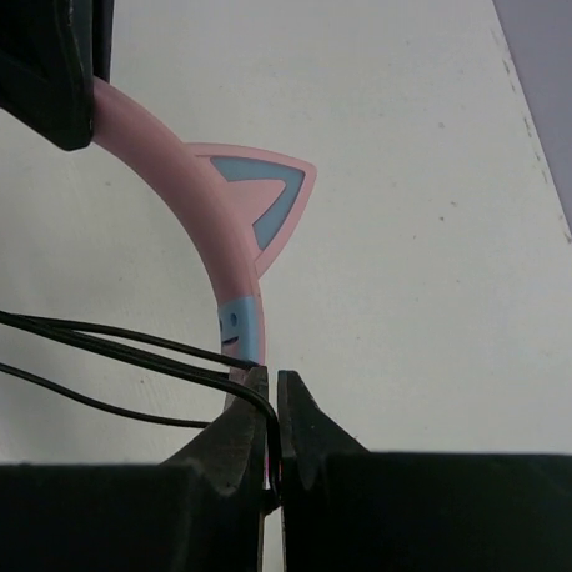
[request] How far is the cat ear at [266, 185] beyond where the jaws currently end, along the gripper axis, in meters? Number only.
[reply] 0.072
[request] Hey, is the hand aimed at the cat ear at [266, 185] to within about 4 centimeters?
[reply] Yes
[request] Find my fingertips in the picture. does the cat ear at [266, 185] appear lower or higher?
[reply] Higher
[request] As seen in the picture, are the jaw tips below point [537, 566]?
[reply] No
